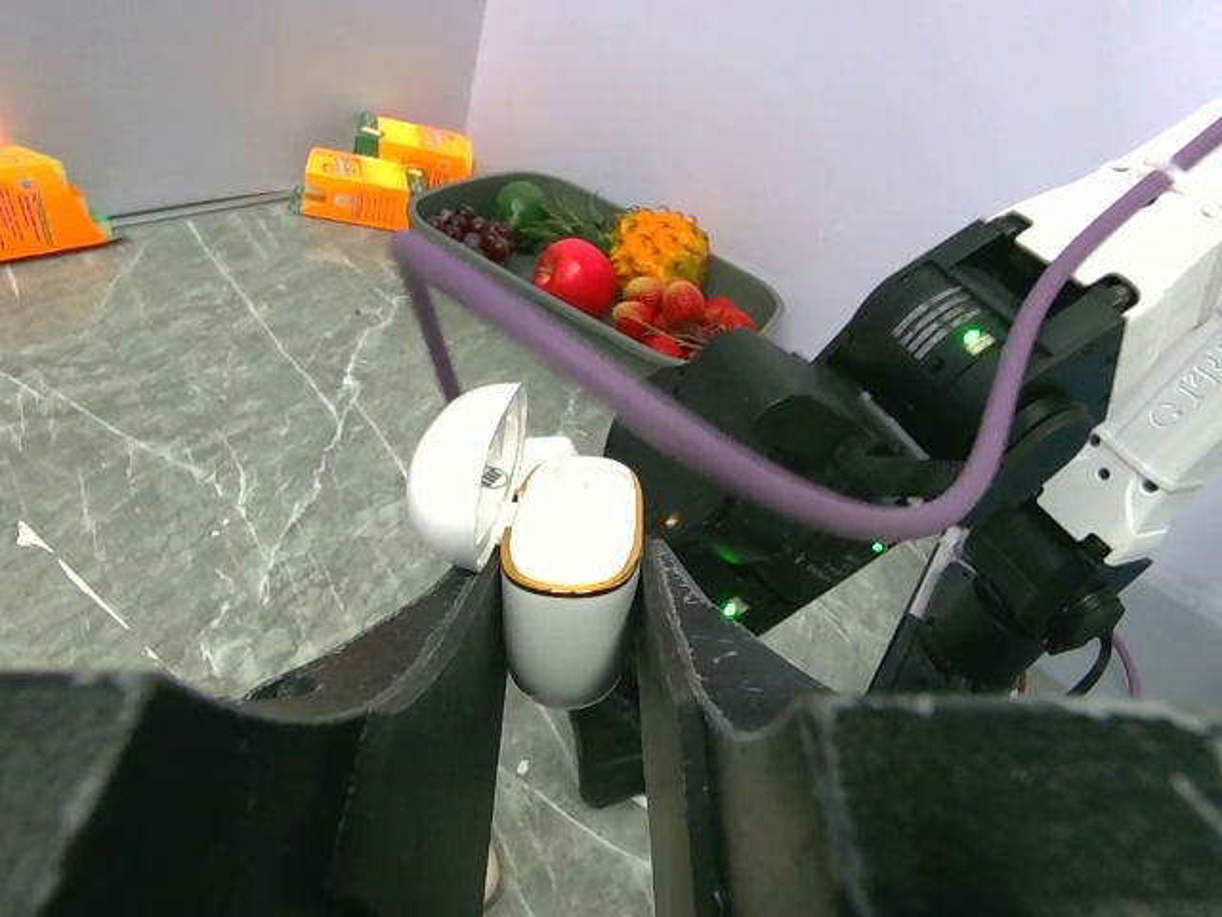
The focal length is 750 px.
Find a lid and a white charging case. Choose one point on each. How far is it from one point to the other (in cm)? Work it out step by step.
Lid: pixel (468, 457), depth ≈ 11.6 cm
White charging case: pixel (562, 514), depth ≈ 12.5 cm
Offset in the image plane ≈ 1.7 cm
Depth offset = 12.5 - 11.6 = 0.9 cm
Total distance = sqrt(offset in the image plane^2 + depth offset^2) = sqrt(1.7^2 + 0.9^2) = 1.9 cm
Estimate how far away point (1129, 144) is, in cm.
59.3
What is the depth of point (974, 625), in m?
0.483
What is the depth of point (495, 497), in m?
0.121
